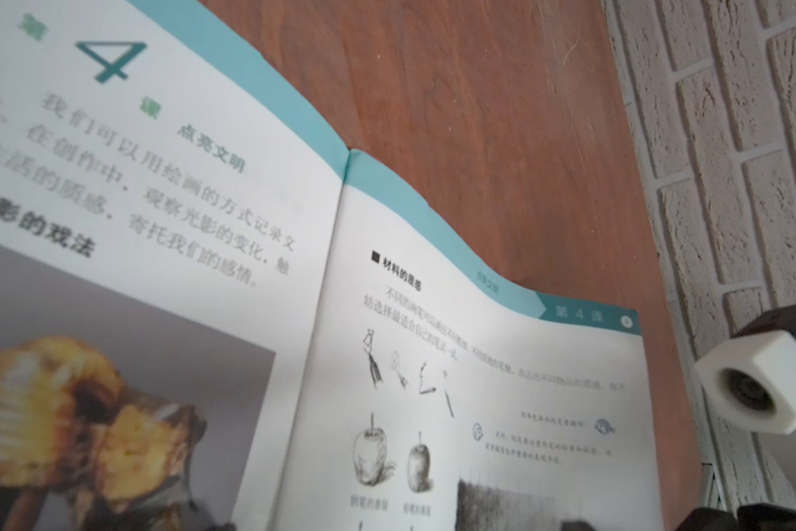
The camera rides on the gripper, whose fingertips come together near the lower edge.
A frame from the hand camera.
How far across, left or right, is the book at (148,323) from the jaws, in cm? left 5.4
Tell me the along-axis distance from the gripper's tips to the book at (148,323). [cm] 1.5
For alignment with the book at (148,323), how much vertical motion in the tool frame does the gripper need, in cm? up 4.1
